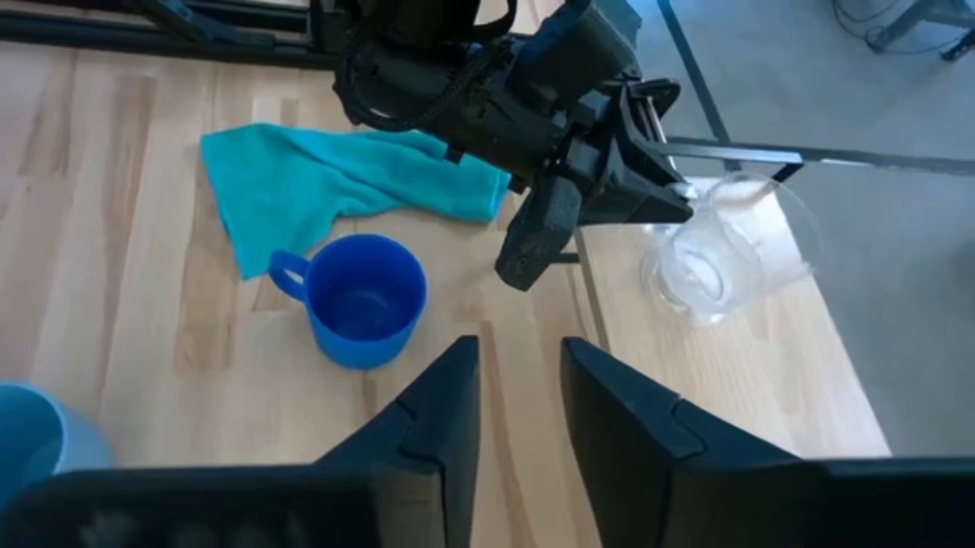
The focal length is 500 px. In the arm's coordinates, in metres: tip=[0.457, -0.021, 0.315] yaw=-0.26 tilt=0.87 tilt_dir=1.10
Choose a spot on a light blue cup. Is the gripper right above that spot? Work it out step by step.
Light blue cup: pixel (32, 442)
Going straight down, the gripper lands at: (402, 482)
Gap right in the picture ≈ -0.242 m
Gap up in the picture ≈ 0.016 m
Picture right, in the arm's axes = (cos(yaw), sin(yaw)) = (cos(-0.26), sin(-0.26)) = (0.966, -0.257)
Picture up, in the arm's axes = (-sin(yaw), cos(yaw)) = (0.257, 0.966)
Move = gap right × picture right + gap up × picture up = -0.242 × (0.966, -0.257) + 0.016 × (0.257, 0.966) = (-0.230, 0.078) m
Target = tip + move = (0.457, -0.021) + (-0.230, 0.078) = (0.227, 0.057) m
Distance to move = √((-0.230)² + 0.078²) = 0.243 m
Lined up (within 0.02 m)? 0.243 ≥ 0.02, so no
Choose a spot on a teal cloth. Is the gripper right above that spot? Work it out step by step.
Teal cloth: pixel (296, 177)
Going straight down, the gripper lands at: (402, 482)
Gap right in the picture ≈ -0.119 m
Gap up in the picture ≈ 0.256 m
Picture right, in the arm's axes = (cos(yaw), sin(yaw)) = (cos(-0.26), sin(-0.26)) = (0.966, -0.257)
Picture up, in the arm's axes = (-sin(yaw), cos(yaw)) = (0.257, 0.966)
Move = gap right × picture right + gap up × picture up = -0.119 × (0.966, -0.257) + 0.256 × (0.257, 0.966) = (-0.049, 0.278) m
Target = tip + move = (0.457, -0.021) + (-0.049, 0.278) = (0.408, 0.257) m
Distance to move = √((-0.049)² + 0.278²) = 0.282 m
Lined up (within 0.02 m)? 0.282 ≥ 0.02, so no
